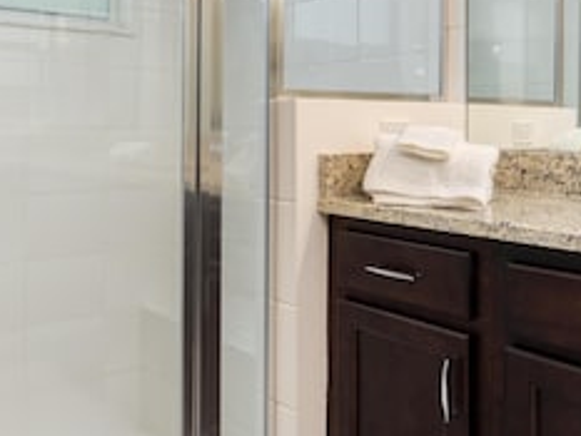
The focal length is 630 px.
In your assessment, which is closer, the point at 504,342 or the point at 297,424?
the point at 504,342

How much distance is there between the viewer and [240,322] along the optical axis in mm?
1596

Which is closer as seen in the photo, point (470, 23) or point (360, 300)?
point (360, 300)

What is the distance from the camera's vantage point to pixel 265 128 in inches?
60.4

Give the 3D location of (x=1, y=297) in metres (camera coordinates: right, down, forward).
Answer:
(-0.83, 0.22, 1.73)

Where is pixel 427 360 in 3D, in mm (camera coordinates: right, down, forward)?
(254, 266, 1378)

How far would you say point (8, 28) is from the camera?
154 cm

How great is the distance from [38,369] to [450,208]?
3.98 feet

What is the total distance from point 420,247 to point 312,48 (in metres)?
0.70

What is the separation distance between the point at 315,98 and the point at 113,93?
566mm

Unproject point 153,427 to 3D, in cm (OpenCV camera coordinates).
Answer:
(-38, 54, 174)

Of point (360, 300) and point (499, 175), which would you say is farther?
point (499, 175)

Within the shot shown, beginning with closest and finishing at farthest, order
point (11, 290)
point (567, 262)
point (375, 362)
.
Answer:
point (567, 262) < point (375, 362) < point (11, 290)

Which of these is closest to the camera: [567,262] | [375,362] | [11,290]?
[567,262]

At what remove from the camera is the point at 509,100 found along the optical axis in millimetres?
1901

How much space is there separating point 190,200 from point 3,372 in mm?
778

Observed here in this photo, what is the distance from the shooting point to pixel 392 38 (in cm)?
193

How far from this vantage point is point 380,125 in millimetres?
1654

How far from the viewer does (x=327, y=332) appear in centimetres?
158

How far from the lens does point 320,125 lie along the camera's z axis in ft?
4.96

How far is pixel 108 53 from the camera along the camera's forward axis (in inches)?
65.6

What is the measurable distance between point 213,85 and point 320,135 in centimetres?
28

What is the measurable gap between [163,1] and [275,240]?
690 mm
